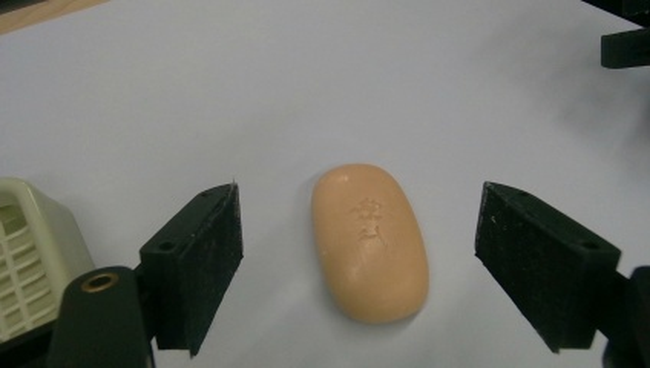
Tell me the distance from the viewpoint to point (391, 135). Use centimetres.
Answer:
About 24.0 cm.
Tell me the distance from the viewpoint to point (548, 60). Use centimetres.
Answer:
About 30.0 cm.
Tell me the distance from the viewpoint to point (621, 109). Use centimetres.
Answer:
About 26.9 cm.
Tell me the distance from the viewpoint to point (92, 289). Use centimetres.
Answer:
About 6.2 cm.
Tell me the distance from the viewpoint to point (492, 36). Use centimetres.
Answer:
About 31.5 cm.
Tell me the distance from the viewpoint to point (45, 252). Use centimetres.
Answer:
About 14.8 cm.
